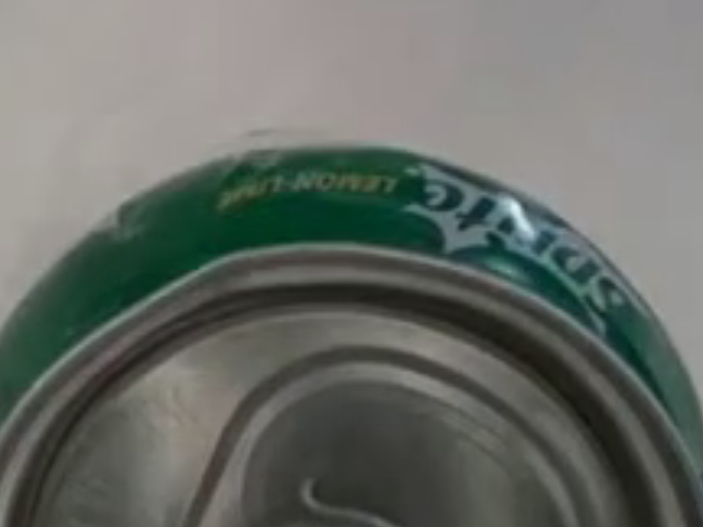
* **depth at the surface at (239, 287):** 2.8 in
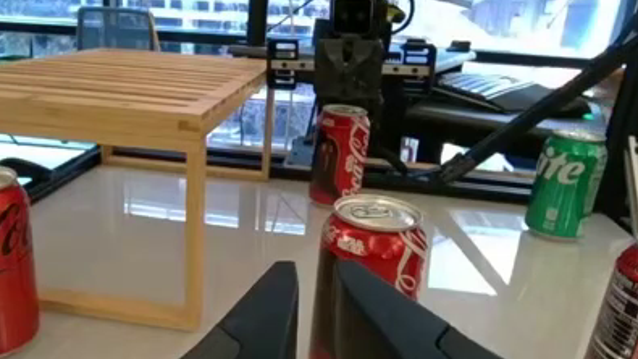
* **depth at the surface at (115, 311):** 15.3 in
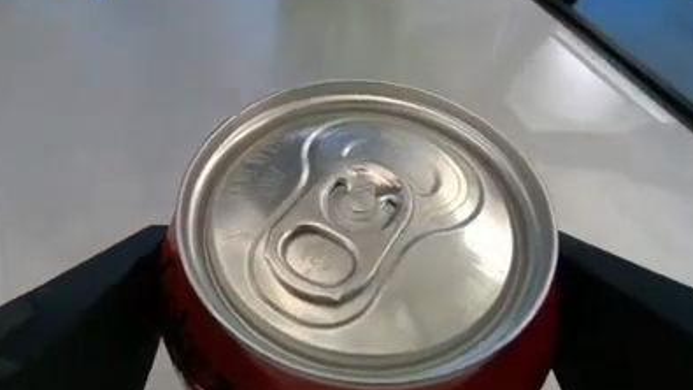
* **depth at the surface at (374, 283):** 3.1 in
